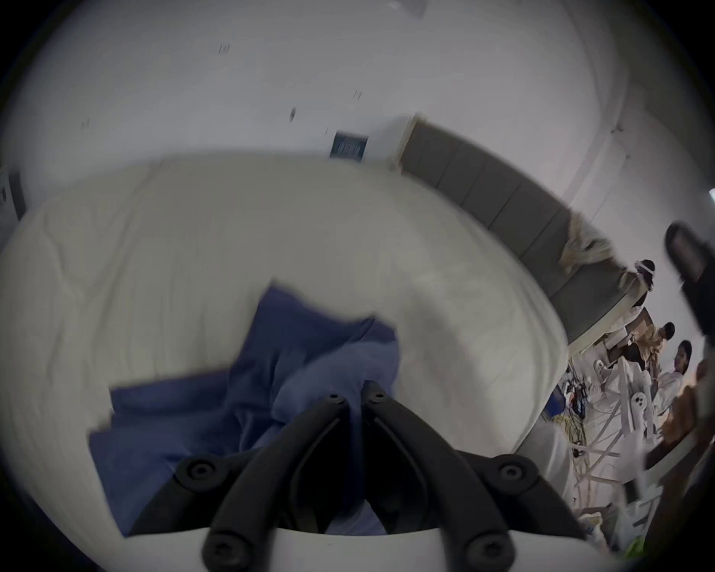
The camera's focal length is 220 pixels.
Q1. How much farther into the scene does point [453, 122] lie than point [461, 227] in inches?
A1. Depth-wise, point [453, 122] exceeds point [461, 227] by 14.2 in.

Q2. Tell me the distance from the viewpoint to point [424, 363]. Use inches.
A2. The estimated depth of point [424, 363] from the camera is 12.1 in.

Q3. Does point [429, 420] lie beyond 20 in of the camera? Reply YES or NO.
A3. NO

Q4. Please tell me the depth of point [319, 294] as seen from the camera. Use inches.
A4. In this image, the depth of point [319, 294] is roughly 13.1 in.

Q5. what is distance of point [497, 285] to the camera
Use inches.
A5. In this image, the depth of point [497, 285] is roughly 20.0 in.

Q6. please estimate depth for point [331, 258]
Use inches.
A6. Measured from the camera, point [331, 258] is 15.5 in away.

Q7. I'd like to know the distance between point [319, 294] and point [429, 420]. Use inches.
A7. The vector from point [319, 294] to point [429, 420] has a length of 9.6 in.

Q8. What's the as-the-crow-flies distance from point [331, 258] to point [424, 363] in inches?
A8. Between point [331, 258] and point [424, 363], the distance is 9.5 in.

